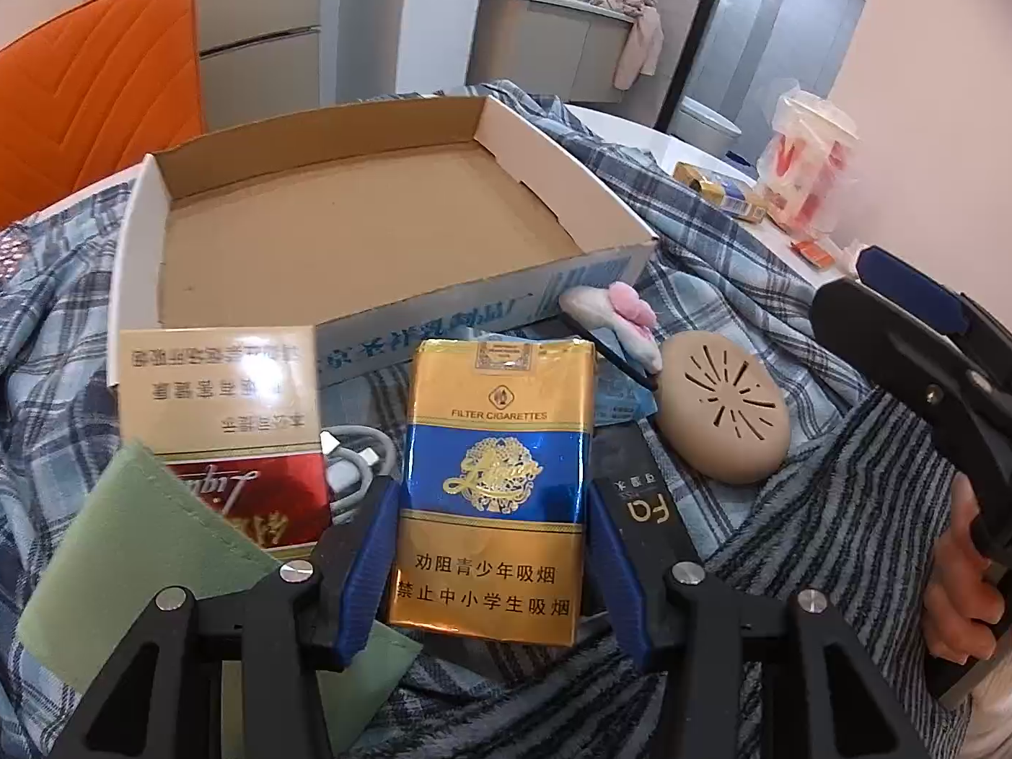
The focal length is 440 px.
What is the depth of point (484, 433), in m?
0.118
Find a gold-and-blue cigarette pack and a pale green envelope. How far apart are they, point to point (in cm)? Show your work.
Gold-and-blue cigarette pack: at (490, 544), depth ≈ 10.8 cm
Pale green envelope: at (142, 534), depth ≈ 7.3 cm
Difference in the image plane ≈ 8.0 cm
Depth difference = 10.8 - 7.3 = 3.5 cm
Straight-line distance = sqrt(difference in the image plane^2 + depth difference^2) = sqrt(8.0^2 + 3.5^2) = 8.7 cm
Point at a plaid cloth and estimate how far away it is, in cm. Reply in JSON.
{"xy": [503, 736], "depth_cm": 8.0}
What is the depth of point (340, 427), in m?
0.153
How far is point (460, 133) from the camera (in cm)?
29.4
